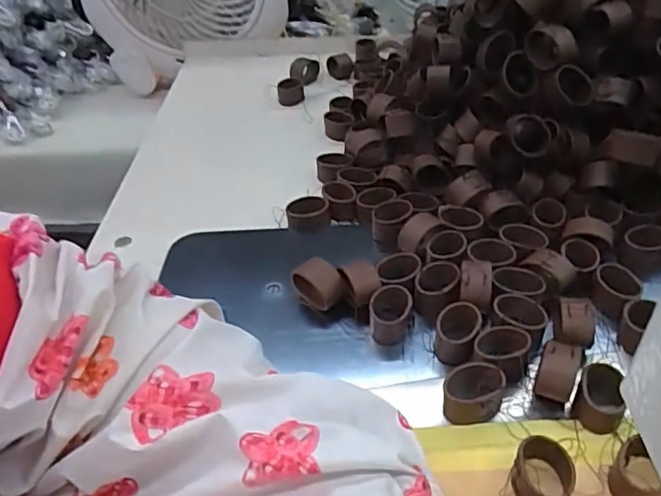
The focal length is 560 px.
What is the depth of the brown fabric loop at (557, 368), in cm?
29.0
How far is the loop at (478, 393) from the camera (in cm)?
28.6
